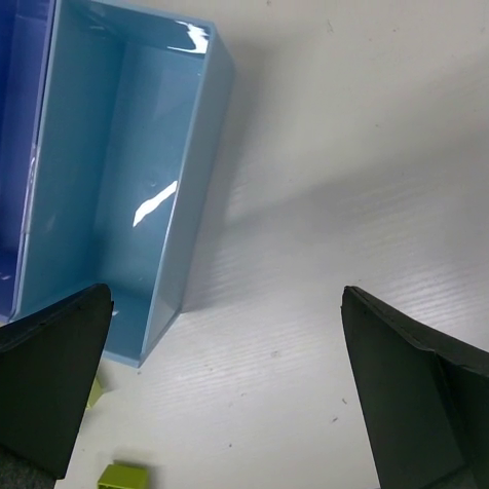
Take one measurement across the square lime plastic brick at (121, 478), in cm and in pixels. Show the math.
Actual size: about 3.4 cm
Endpoints: (100, 478), (147, 478)
Size in the image = 147 - 100 = 47 px
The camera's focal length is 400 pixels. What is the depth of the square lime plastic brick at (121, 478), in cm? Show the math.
Depth = focal length * actual size / size in the image = 400 * 3.4 / 47 = 28.9 cm
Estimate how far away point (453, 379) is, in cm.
7.2
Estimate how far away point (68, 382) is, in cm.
11.3
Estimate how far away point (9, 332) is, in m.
0.10
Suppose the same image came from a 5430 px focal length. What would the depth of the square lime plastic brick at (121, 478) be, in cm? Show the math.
Depth = focal length * actual size / size in the image = 5430 * 3.4 / 47 = 392.8 cm
